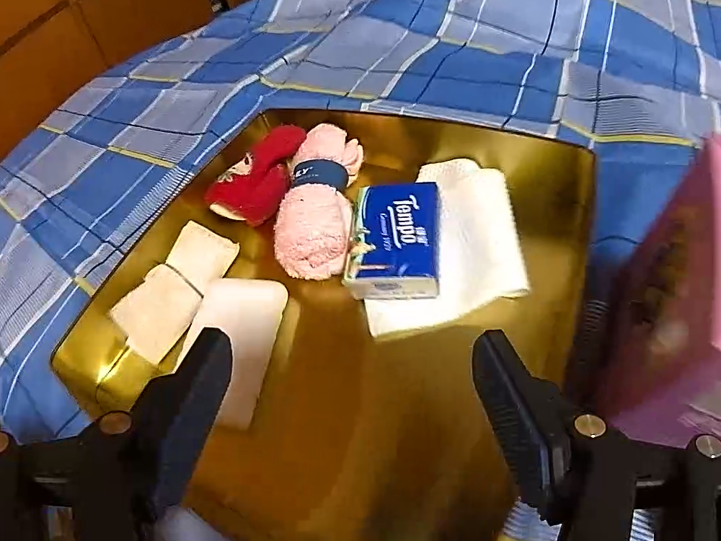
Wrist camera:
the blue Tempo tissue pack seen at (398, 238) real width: 5 cm
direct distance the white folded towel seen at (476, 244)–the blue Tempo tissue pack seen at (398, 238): 5 cm
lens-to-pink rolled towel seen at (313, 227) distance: 27 cm
